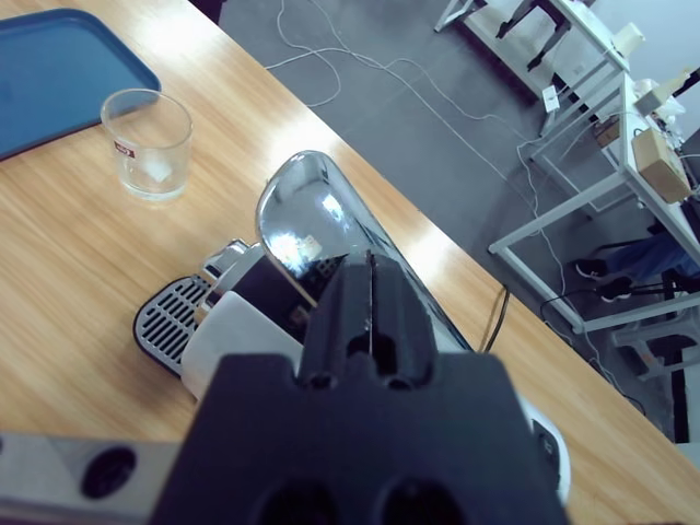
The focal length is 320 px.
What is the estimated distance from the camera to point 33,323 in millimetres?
255

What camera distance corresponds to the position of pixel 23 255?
0.269 metres

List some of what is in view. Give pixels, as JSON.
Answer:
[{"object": "chrome lever", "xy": [311, 225]}]

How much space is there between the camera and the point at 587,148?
120.49 inches

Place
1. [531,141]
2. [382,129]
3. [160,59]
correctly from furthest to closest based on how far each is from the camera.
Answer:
1. [531,141]
2. [382,129]
3. [160,59]

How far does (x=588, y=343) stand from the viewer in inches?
73.41

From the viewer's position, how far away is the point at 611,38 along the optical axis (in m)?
2.484

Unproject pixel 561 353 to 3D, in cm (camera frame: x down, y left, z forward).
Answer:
(13.0, -34.6, 55.4)

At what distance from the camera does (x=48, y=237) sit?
282 millimetres

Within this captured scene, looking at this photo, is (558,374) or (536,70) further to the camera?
(536,70)

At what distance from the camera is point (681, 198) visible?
1.182 metres

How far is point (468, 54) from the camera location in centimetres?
280.7

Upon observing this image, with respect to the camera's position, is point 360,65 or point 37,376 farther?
point 360,65

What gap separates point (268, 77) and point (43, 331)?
0.428m

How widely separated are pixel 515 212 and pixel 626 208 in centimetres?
173.0

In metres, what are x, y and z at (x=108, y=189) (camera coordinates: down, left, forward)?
(-0.088, 0.250, 0.321)

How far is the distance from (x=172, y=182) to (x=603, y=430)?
2.342ft

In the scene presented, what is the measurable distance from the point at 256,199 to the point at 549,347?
1.694ft
